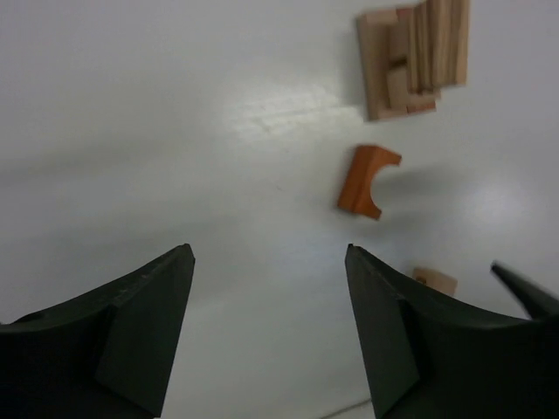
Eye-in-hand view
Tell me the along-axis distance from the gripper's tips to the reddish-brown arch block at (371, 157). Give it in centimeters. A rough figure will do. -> Still 13 cm.
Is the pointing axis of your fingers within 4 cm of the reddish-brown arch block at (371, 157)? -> No
